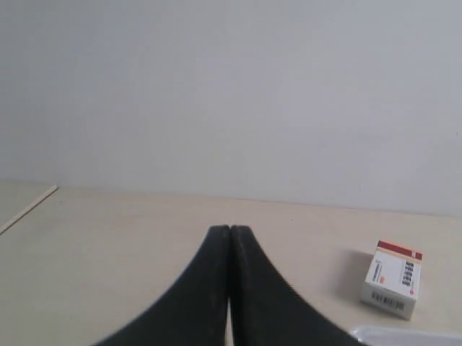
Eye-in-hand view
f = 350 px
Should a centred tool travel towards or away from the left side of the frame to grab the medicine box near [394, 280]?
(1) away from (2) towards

1

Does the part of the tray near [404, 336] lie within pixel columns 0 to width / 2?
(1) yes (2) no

2

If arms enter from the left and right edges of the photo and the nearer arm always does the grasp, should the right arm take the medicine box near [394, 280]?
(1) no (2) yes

2

